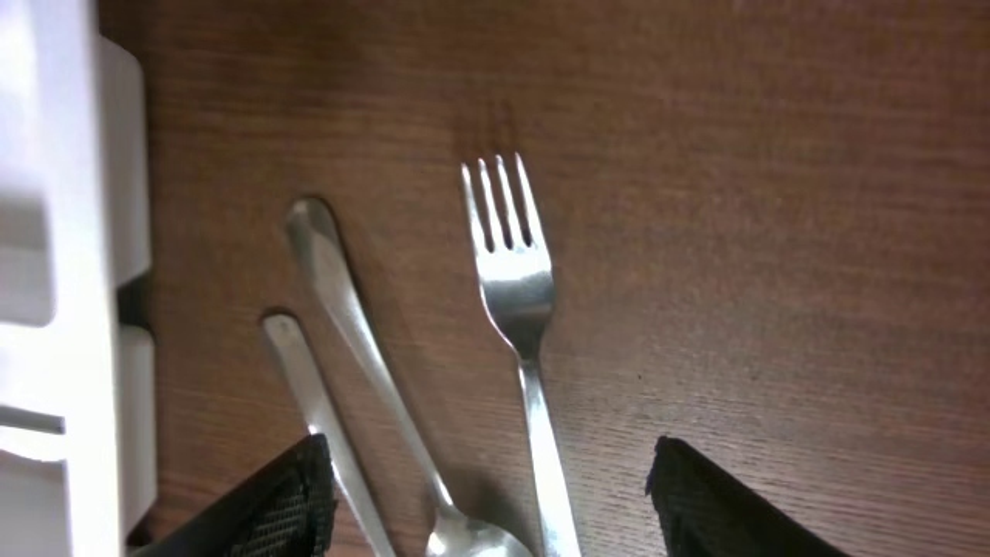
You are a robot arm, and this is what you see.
What offset, measured in the gripper's frame, separates the fingertips from the fork?
Answer:
0.8 cm right / 0.2 cm up / 9.5 cm forward
Figure out the distance from the fingertips to the spoon at <314, 252>.
Answer:
12.3 cm
how much further forward from the gripper tips to the metal handle at <283, 333>
Answer:
9.7 cm
Which way must you shift to be aligned with the metal handle at <283, 333>: left or right?
Answer:
Left
